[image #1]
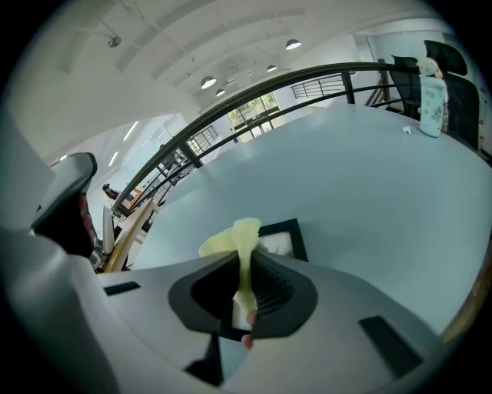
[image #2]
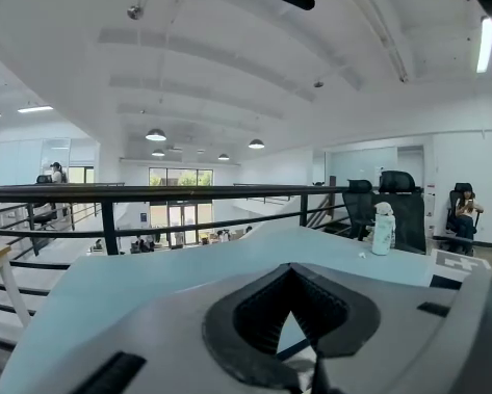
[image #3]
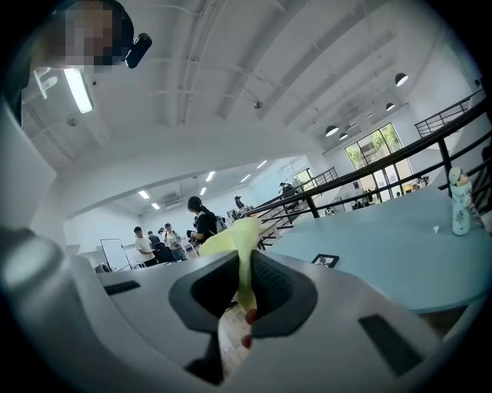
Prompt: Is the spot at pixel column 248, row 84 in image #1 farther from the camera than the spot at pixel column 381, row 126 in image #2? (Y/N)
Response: Y

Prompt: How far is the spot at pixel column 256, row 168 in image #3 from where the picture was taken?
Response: About 5.808 metres

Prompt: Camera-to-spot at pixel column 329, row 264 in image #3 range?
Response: About 0.388 metres

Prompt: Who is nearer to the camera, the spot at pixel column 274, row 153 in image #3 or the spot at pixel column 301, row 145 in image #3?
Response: The spot at pixel column 274, row 153 in image #3

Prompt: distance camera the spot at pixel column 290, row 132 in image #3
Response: About 4.675 metres

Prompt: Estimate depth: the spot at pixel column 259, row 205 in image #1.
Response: About 0.234 metres

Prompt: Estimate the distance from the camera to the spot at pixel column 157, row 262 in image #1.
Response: About 0.247 metres

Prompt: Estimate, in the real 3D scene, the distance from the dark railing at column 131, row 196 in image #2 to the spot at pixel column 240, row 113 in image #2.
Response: About 5.394 metres

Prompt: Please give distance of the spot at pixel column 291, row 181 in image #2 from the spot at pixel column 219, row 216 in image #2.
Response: About 4.191 metres

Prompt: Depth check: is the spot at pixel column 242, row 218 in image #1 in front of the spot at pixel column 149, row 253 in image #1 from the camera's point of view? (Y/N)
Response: Y

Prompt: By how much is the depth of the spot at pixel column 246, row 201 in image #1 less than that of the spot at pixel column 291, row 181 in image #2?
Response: 5.250 metres

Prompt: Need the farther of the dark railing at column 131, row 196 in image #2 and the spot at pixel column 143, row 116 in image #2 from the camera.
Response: The spot at pixel column 143, row 116 in image #2

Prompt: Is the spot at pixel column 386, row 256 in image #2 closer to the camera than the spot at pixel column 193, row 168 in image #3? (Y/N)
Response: Y

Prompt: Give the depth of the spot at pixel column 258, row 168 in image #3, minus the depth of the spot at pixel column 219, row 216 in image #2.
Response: -2.057 metres

